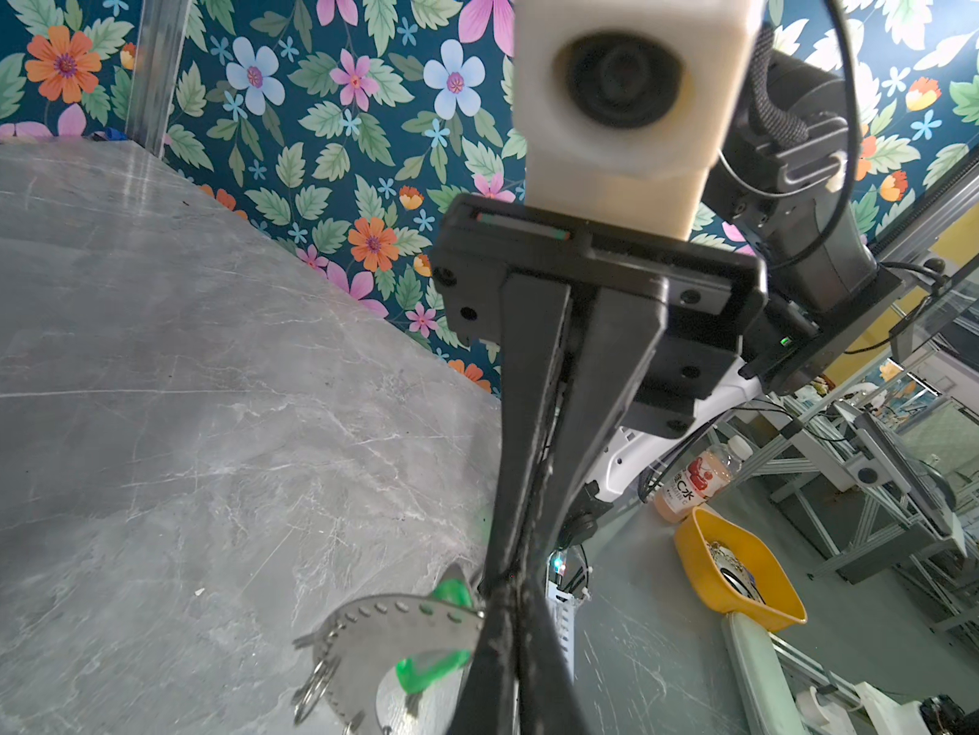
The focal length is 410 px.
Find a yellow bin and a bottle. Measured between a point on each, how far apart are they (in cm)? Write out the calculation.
Yellow bin: pixel (783, 610), depth: about 73.4 cm
Bottle: pixel (713, 468), depth: about 72.9 cm
Difference in the image plane: about 27.2 cm
Depth difference = 73.4 - 72.9 = 0.5 cm
Distance = sqrt(difference in the image plane^2 + depth difference^2) = sqrt(27.2^2 + 0.5^2) = 27.2 cm
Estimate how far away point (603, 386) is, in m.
0.11
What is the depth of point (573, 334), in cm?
12.6
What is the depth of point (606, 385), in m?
0.11
